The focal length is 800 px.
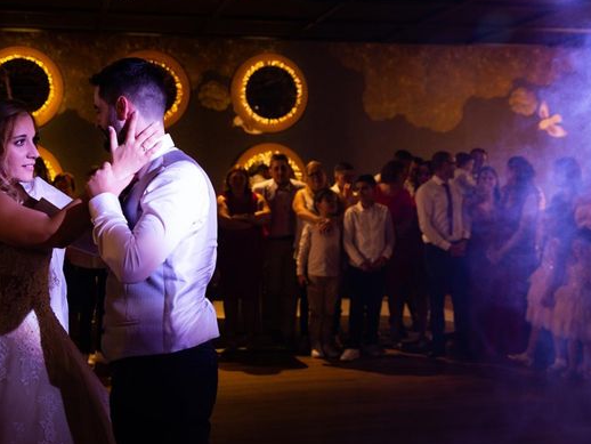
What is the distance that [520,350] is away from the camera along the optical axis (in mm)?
6299

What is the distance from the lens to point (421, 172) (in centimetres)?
763

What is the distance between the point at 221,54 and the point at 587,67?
5266 mm

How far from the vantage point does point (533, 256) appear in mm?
6091

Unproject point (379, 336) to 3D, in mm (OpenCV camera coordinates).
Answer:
(771, 1050, 7444)

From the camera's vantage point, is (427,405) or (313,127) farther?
(313,127)

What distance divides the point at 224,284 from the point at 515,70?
637 centimetres

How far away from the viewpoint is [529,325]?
626 cm

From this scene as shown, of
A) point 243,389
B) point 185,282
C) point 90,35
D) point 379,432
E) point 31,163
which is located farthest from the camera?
point 90,35

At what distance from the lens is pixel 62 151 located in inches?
391

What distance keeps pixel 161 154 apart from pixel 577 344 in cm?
445

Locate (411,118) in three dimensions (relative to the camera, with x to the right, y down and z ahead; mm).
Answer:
(1569, -1408, 10905)

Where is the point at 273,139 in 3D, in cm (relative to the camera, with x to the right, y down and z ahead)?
(-29, -108, 1051)

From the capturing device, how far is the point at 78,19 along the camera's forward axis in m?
9.27

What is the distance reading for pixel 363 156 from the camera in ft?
35.6

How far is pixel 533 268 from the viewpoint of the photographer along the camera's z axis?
606cm

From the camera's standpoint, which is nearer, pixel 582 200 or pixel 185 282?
pixel 185 282

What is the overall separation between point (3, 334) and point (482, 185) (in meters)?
4.69

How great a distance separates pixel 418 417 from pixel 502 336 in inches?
75.4

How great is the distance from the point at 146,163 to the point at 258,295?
4908mm

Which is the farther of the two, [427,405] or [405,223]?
[405,223]

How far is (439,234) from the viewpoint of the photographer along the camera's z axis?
634 centimetres

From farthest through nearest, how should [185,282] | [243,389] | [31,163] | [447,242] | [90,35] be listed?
[90,35]
[447,242]
[243,389]
[31,163]
[185,282]
